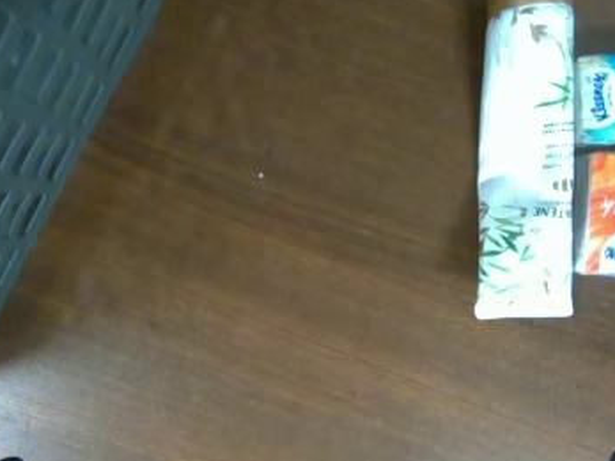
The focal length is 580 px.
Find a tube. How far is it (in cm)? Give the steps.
Position in the image: (530, 140)
Edges: (479, 141), (573, 141)
Apparent size = 573 - 479 = 94 px
Physical size: about 5.3 cm
Distance from the camera = focal length * physical size / apparent size = 580 * 5.3 / 94 = 32.7 cm
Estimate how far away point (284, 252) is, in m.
0.381
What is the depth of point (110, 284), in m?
0.383
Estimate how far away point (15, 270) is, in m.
0.368
